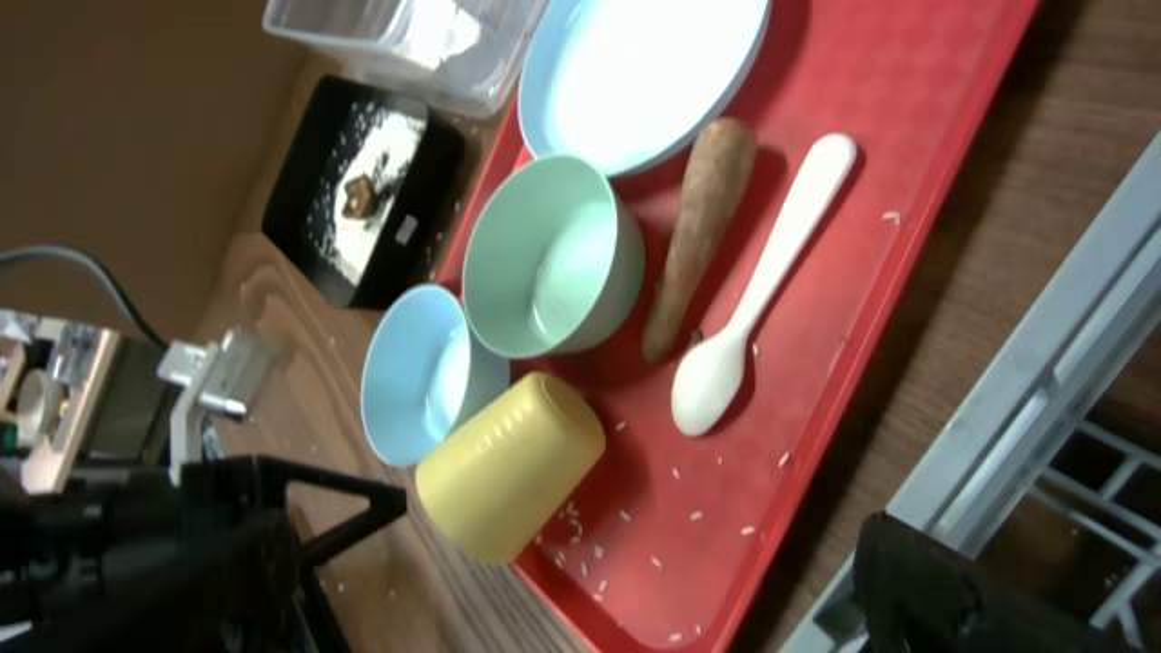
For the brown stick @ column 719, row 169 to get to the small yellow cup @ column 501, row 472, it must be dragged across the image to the left.
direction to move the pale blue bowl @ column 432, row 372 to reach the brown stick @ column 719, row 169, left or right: right
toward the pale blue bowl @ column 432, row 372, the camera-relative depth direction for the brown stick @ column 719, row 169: farther
